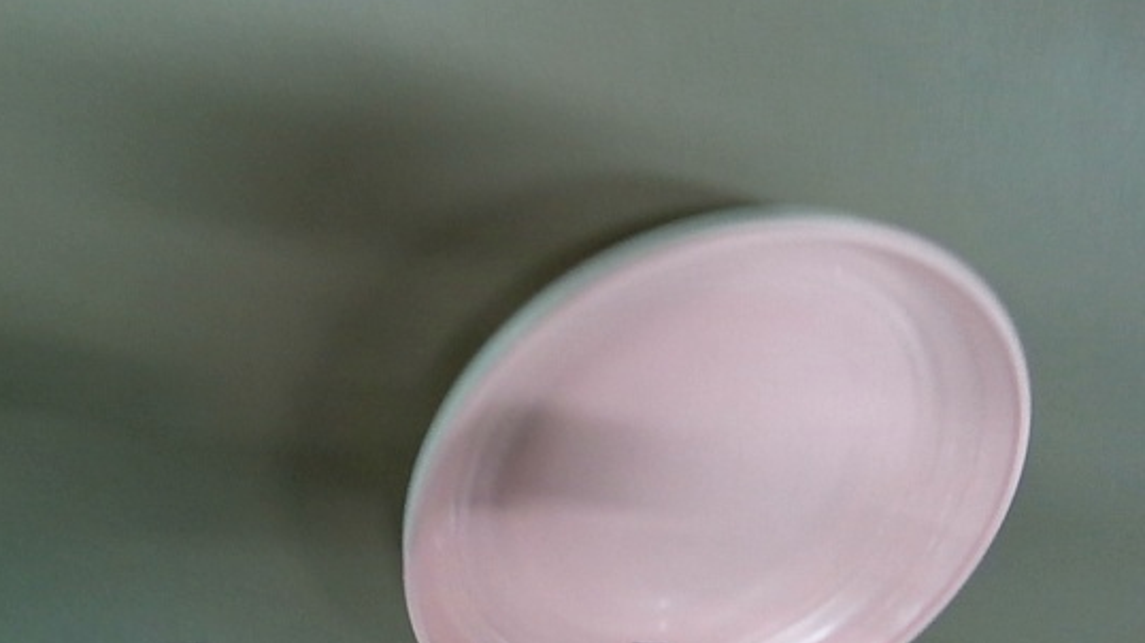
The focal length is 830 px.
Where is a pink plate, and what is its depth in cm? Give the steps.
Pixel: (735, 448)
Edge pixels: (415, 627), (1011, 329)
Size in pixels = √((1011 - 415)² + (627 - 329)²) = 666 px
Actual size ≈ 20.2 cm
Depth = focal length × actual size / size in pixels = 830 × 20.2 / 666 = 25.2 cm
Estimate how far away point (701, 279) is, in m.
0.231
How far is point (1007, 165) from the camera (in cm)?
24.7
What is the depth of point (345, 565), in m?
0.269
